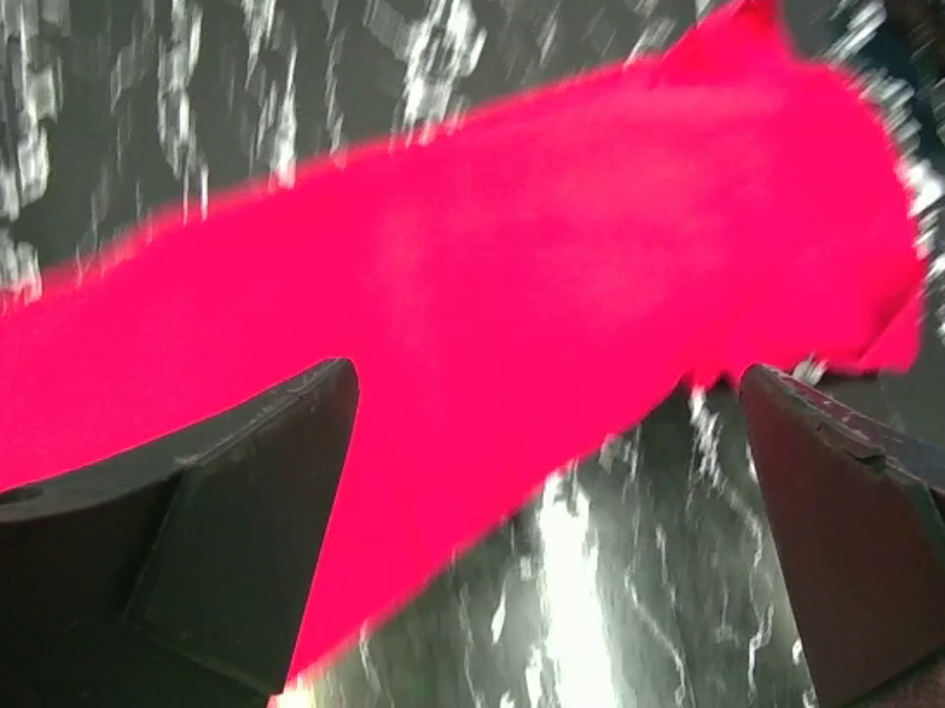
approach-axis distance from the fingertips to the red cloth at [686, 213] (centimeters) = 24.9
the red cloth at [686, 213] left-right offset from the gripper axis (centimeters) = 8.5 right
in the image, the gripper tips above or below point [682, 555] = above
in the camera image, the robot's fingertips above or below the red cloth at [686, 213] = below
